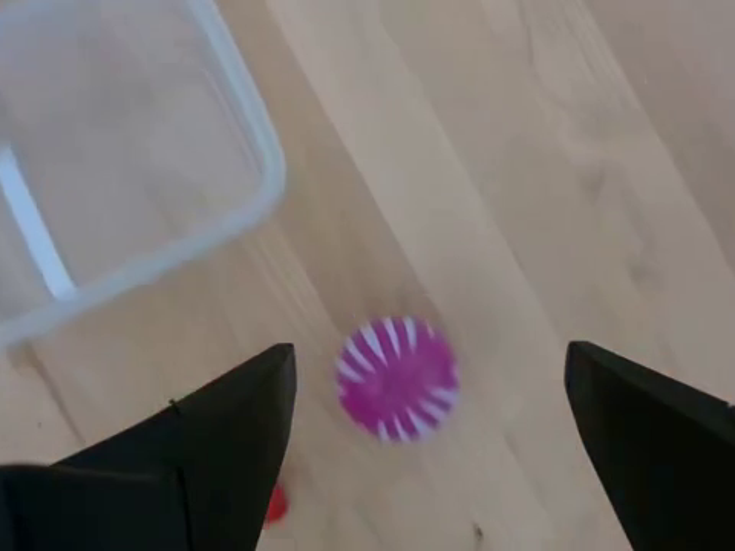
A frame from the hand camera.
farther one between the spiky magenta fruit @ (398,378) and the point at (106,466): The spiky magenta fruit @ (398,378).
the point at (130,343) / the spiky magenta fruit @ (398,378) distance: 13.9 cm.
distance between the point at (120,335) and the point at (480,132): 20.8 cm.
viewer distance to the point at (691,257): 24.3 cm.
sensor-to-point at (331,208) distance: 25.1 cm.
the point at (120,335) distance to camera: 25.2 cm.
